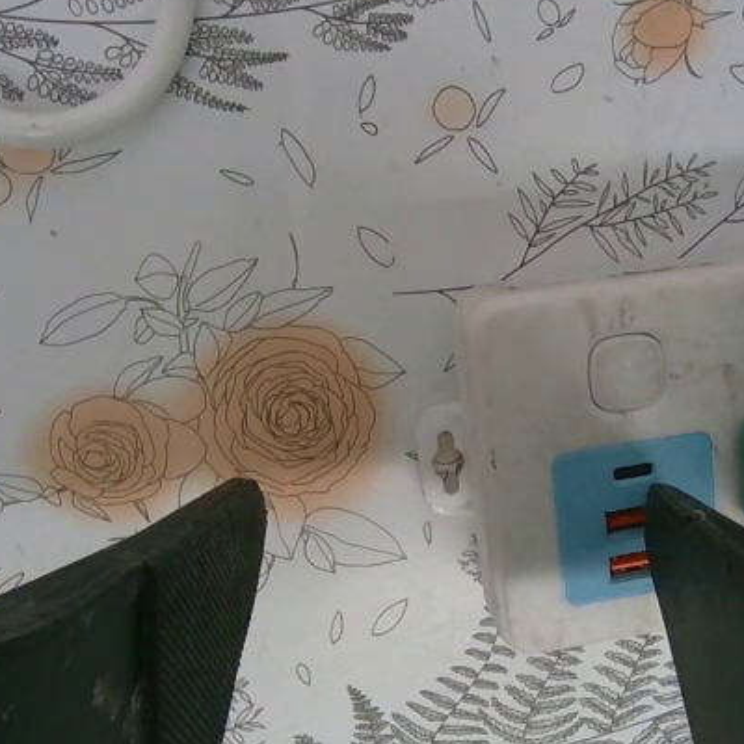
Q1. Does the white power strip at pixel (668, 352) appear on the left or right relative to the tool tip? Tell me briefly.
A1. Pretty sure it's right.

Q2. Looking down the gripper's axis, how far ahead of the tips is the white power strip at pixel (668, 352) in cm? Tell me briefly.
A2. 1.9 cm ahead.

